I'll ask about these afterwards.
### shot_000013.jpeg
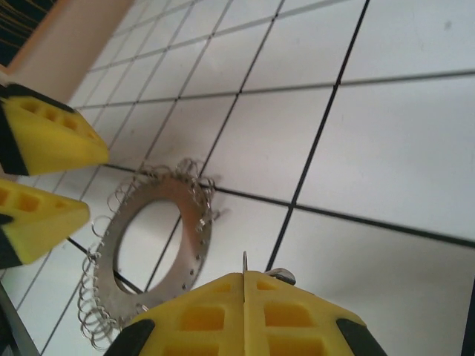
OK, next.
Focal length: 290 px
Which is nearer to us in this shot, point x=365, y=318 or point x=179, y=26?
point x=365, y=318

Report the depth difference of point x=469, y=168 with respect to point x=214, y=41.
-8.6 inches

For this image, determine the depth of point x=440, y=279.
5.2 inches

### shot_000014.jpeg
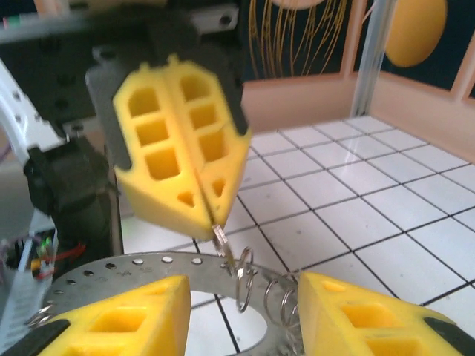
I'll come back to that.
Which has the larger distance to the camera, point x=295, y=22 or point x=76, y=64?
point x=295, y=22

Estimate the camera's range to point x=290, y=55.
29.4 inches

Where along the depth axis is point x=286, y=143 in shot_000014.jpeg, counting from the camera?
27.3 inches

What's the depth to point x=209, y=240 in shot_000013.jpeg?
8.7 inches

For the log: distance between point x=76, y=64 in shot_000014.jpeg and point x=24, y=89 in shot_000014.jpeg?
0.9 inches

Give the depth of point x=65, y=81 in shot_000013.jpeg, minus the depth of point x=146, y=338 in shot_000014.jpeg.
24.2 inches

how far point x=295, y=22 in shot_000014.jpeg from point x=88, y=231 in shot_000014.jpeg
25.7 inches

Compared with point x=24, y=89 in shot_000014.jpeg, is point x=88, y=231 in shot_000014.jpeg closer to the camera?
no

